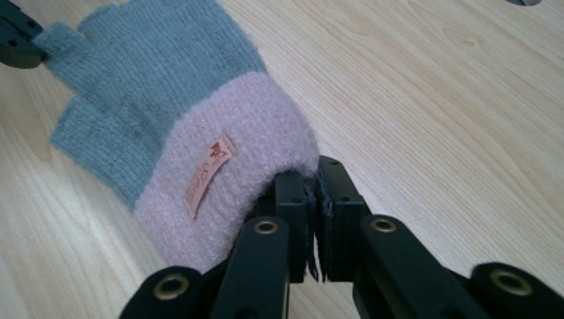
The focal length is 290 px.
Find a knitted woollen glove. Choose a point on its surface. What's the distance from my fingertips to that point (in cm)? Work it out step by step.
Where the fingertips would meet: pixel (304, 176), depth ≈ 11.2 cm
Knitted woollen glove: pixel (158, 65), depth ≈ 12.4 cm
Forward = object depth − fingertip depth = 12.4 − 11.2 = 1.2 cm
Right of the fingertips ≈ -6.2 cm
Down from the fingertips ≈ -4.7 cm
Straight-line distance = √(forward² + right² + down²) = √(1.2² + (-6.2)² + (-4.7)²) = 7.9 cm
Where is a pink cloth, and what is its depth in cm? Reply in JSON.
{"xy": [273, 156], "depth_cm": 8.7}
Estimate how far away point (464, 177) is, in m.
0.185
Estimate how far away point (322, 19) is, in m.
0.235
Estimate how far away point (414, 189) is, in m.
0.179
